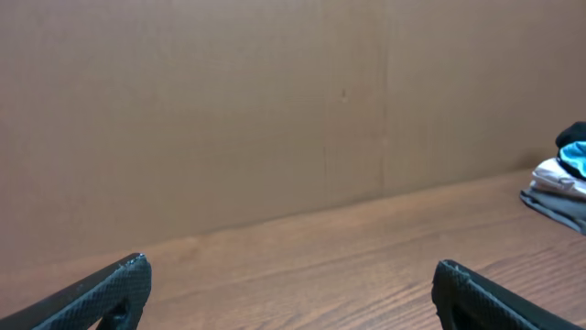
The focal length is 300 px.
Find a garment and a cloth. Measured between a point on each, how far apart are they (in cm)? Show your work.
Garment: pixel (554, 180), depth ≈ 57.4 cm
Cloth: pixel (562, 209), depth ≈ 56.5 cm
Offset across the image ≈ 5.6 cm
Depth offset = 57.4 - 56.5 = 0.9 cm
Total distance = √(offset across the image² + depth offset²) = √(5.6² + 0.9²) = 5.7 cm
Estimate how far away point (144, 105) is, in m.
0.502
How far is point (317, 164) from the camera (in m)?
0.634
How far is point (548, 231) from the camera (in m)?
0.546
